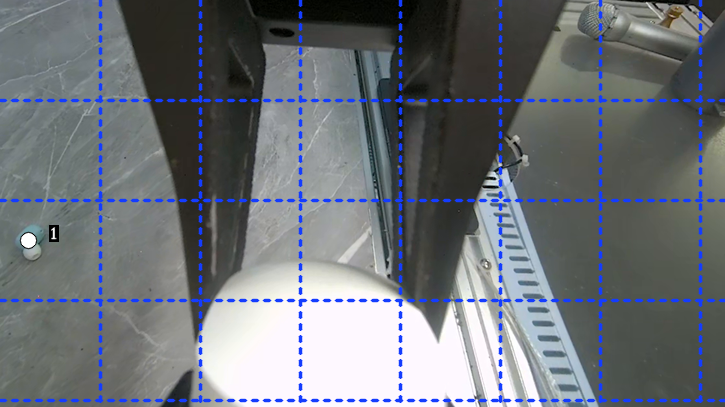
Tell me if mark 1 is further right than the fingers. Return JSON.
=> {"answer": false}
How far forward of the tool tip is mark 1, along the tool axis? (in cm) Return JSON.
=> {"answer_cm": 22.1}
